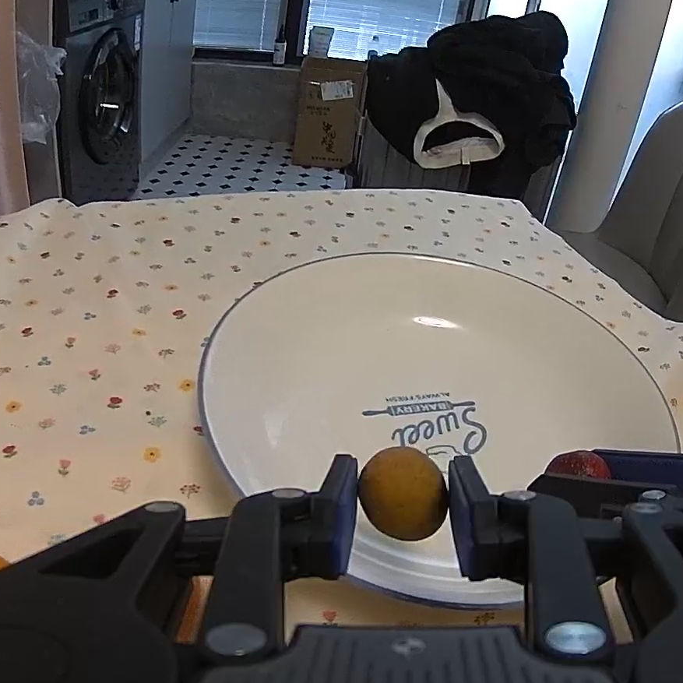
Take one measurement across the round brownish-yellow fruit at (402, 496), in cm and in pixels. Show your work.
Actual size ~ 2.3 cm
Edges: (402, 446), (402, 540)
Apparent size = 540 - 446 = 94 px
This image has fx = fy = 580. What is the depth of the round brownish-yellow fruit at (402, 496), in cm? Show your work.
Depth = focal length * actual size / apparent size = 580 * 2.3 / 94 = 14.2 cm
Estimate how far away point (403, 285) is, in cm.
31.2
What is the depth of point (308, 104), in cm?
226.0
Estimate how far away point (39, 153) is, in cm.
120.7
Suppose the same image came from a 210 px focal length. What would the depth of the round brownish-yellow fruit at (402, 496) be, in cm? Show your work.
Depth = focal length * actual size / apparent size = 210 * 2.3 / 94 = 5.1 cm
